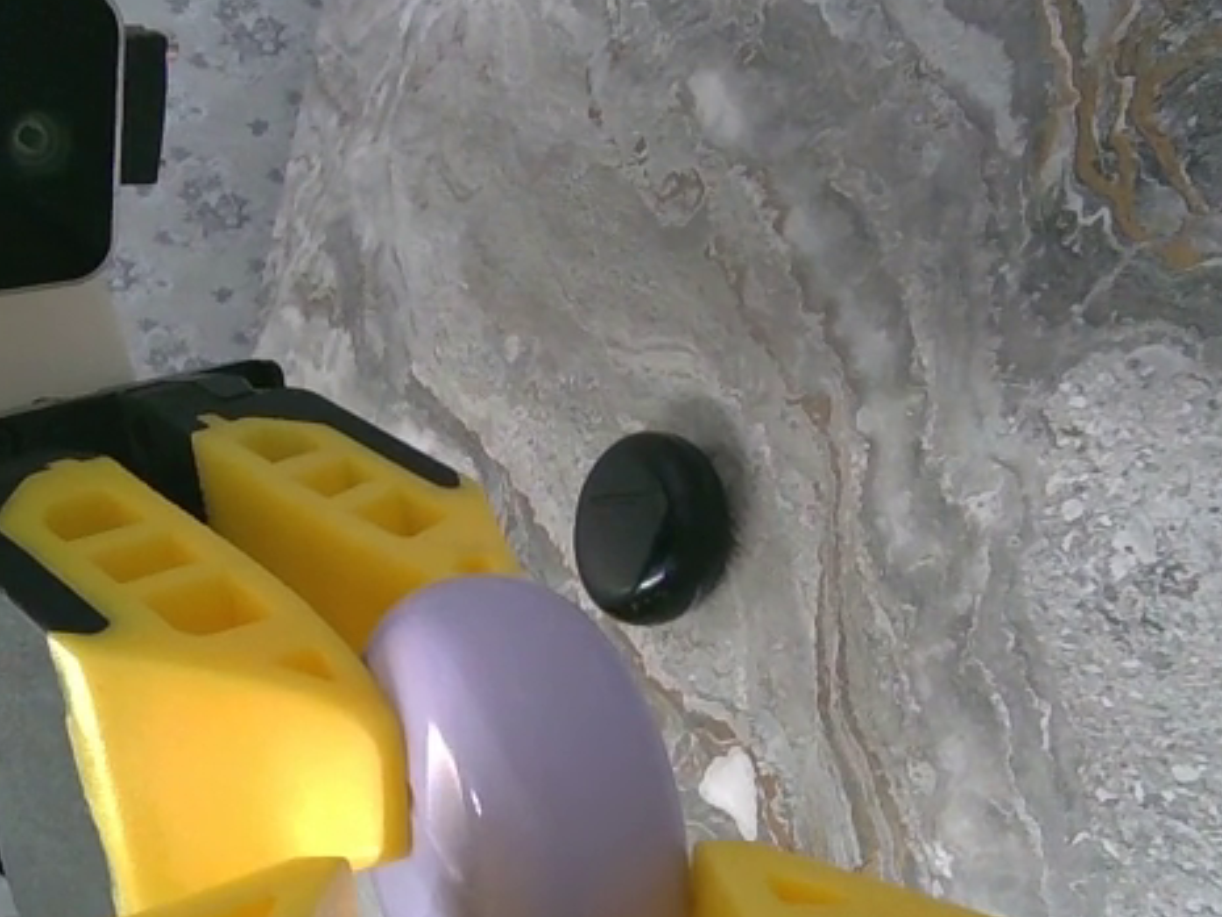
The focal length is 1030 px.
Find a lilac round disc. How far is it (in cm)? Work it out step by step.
Position in the image: (537, 905)
Edge pixels: (412, 827), (683, 820)
Size in pixels = √((683 - 412)² + (827 - 820)²) = 271 px
Physical size ≈ 2.5 cm
Depth = focal length · physical size / size in pixels = 1030 · 2.5 / 271 = 9.5 cm
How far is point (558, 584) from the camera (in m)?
0.319
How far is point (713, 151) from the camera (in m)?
0.277
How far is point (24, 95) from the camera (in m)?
0.138
